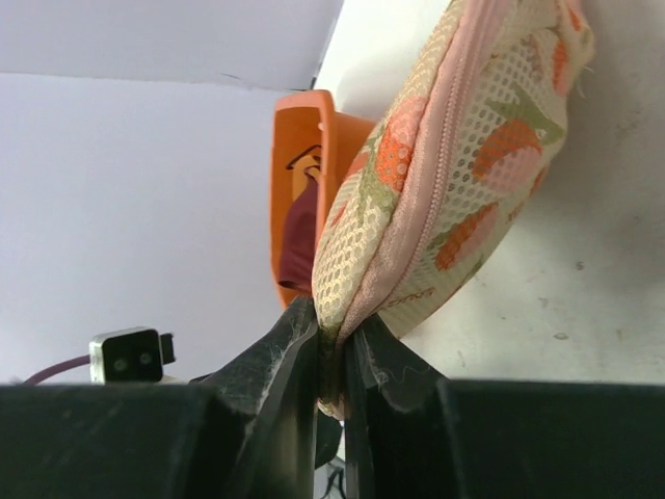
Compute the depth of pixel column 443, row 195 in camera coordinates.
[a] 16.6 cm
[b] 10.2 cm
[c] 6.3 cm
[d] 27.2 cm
b
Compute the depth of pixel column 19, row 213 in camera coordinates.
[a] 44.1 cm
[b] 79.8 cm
b
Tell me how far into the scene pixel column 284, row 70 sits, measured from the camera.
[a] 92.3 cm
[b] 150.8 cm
a
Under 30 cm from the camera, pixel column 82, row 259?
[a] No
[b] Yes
a
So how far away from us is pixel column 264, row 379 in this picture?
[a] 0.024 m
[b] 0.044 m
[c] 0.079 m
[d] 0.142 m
c
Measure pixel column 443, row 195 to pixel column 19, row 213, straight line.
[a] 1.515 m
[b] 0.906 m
b
